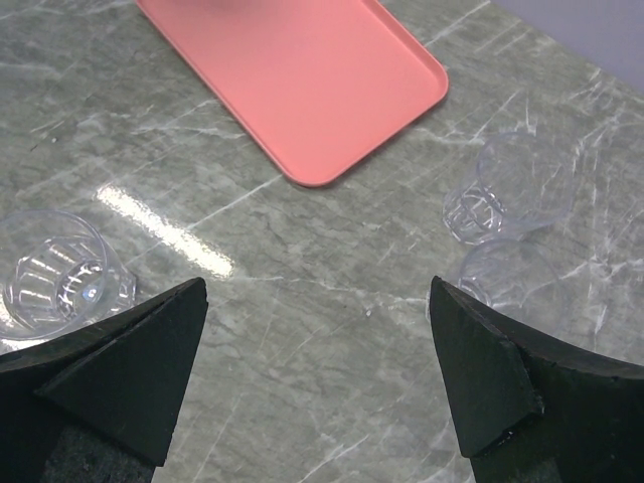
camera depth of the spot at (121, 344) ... 0.090 metres
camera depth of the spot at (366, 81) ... 0.426 metres
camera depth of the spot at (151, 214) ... 0.354 metres
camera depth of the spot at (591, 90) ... 0.475 metres
